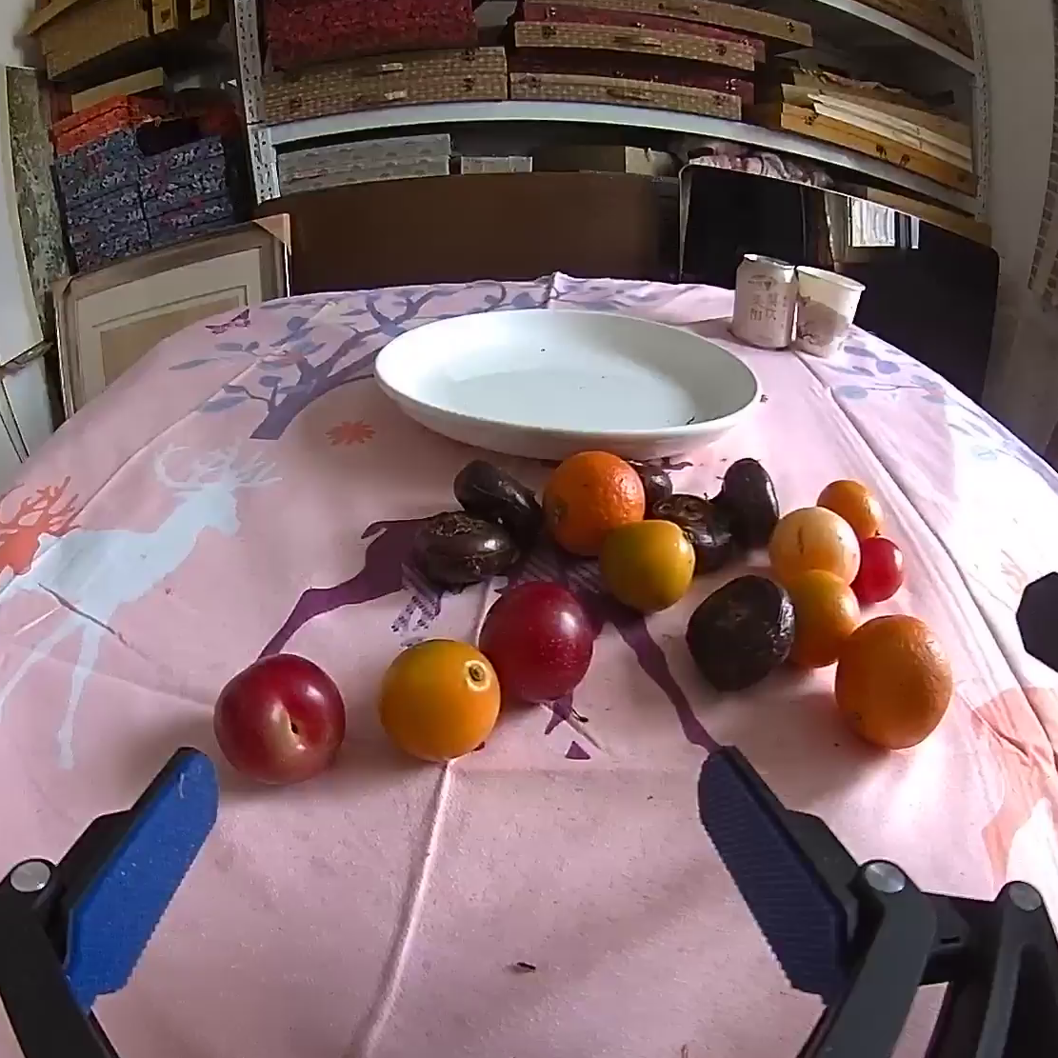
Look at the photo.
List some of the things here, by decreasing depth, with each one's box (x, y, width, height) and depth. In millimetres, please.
- wooden picture frame: [52, 215, 237, 202]; 1122 mm
- paper cup: [793, 267, 72, 90]; 427 mm
- white oval plate: [376, 309, 383, 151]; 392 mm
- orange fruit: [816, 479, 68, 61]; 233 mm
- orange fruit: [543, 451, 102, 105]; 231 mm
- small red tomato: [851, 536, 53, 68]; 211 mm
- orange fruit: [600, 520, 95, 93]; 208 mm
- orange fruit: [769, 507, 91, 82]; 205 mm
- orange fruit: [787, 569, 73, 100]; 182 mm
- small red tomato: [479, 581, 116, 122]; 181 mm
- orange fruit: [379, 640, 121, 122]; 164 mm
- orange fruit: [835, 614, 118, 135]; 144 mm

